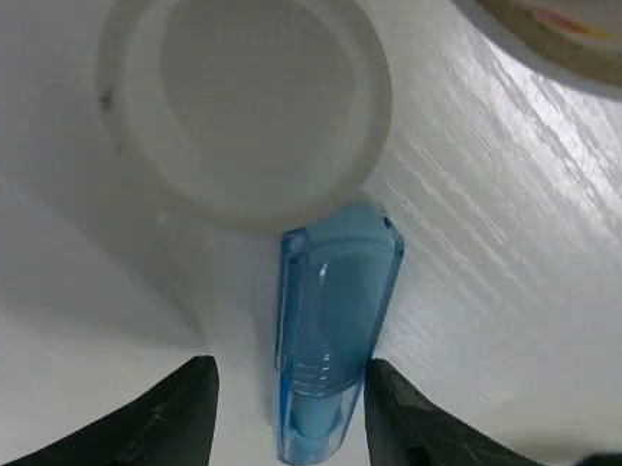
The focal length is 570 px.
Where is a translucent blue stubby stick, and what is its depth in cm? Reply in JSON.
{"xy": [335, 335], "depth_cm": 13.1}
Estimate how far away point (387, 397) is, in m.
0.111
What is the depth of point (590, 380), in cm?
15.4
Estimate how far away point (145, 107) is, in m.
0.106
